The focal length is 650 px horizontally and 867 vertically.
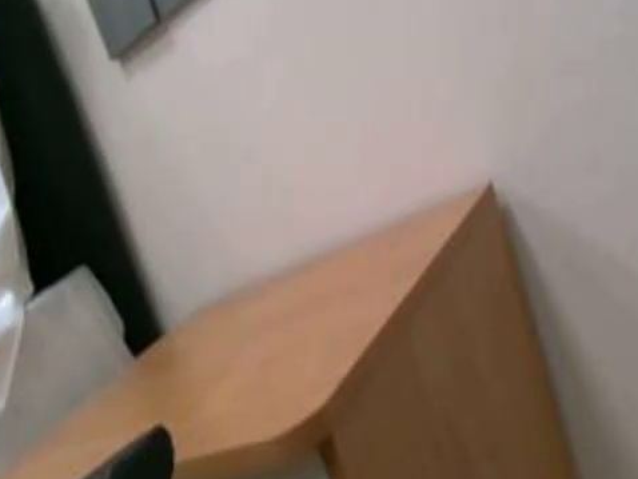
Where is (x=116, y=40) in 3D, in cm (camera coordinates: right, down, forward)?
(-22.4, -16.6, 77.5)

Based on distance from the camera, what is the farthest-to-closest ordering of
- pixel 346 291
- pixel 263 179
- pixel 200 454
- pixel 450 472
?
1. pixel 263 179
2. pixel 346 291
3. pixel 450 472
4. pixel 200 454

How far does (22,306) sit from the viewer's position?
0.718 m

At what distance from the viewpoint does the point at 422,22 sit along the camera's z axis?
0.591m

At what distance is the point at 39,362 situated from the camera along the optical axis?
0.709m

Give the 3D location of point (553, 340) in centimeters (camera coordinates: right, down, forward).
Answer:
(22.5, 7.3, 60.0)

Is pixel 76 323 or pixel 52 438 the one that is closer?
pixel 52 438

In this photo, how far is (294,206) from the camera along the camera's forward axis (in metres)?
0.716

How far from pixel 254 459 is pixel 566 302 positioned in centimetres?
36.5

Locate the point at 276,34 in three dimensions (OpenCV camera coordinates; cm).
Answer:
(-3.9, -15.3, 67.3)

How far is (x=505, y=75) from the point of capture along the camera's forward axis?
0.563 m

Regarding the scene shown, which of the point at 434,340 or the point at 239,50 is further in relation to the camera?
the point at 239,50

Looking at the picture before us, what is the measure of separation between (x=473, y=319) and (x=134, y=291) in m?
0.501

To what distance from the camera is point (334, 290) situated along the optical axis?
1.740 feet

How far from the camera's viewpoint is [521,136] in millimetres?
569

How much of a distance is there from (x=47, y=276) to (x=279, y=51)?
1.233ft

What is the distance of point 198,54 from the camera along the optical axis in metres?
0.729

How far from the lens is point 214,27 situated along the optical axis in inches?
27.96

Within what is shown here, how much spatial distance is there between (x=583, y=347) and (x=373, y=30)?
0.299m

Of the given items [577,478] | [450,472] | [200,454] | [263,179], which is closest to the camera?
[200,454]

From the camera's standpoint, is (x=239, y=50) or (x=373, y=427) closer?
(x=373, y=427)

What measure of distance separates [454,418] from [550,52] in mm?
254

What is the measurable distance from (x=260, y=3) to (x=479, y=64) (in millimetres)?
230
